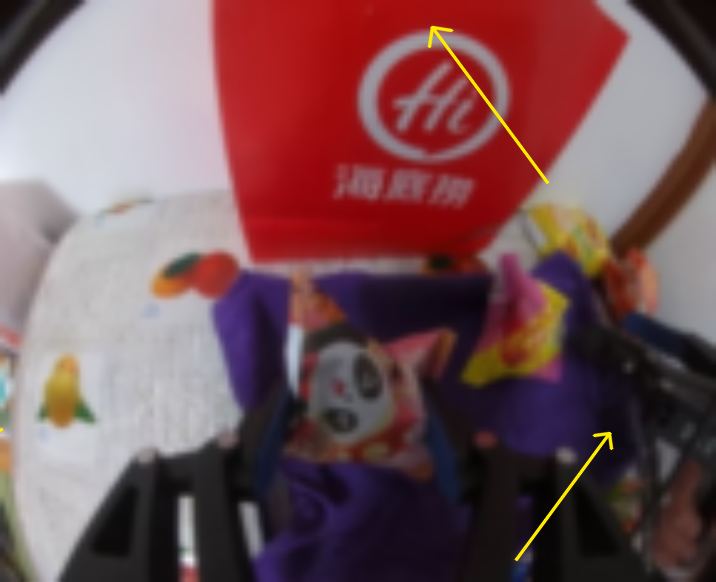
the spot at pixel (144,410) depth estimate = 147 millimeters
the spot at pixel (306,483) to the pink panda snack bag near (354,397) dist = 89 millimeters
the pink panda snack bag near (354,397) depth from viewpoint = 91 millimeters
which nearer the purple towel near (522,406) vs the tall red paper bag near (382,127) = the tall red paper bag
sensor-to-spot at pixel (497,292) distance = 201 millimeters
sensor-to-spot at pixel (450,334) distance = 120 millimeters
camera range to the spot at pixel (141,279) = 203 millimeters
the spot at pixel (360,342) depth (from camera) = 98 millimeters
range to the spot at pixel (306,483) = 133 millimeters
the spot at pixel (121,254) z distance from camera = 213 millimeters
